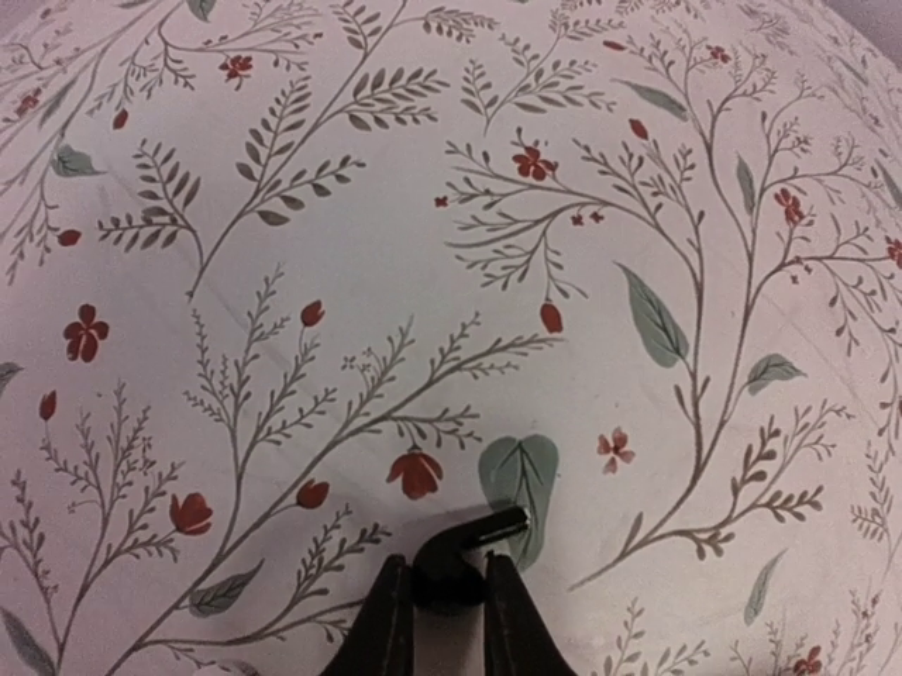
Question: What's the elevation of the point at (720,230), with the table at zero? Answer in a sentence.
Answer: Its height is 0.0 centimetres.

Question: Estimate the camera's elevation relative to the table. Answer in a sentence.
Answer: The camera is at 11.2 centimetres.

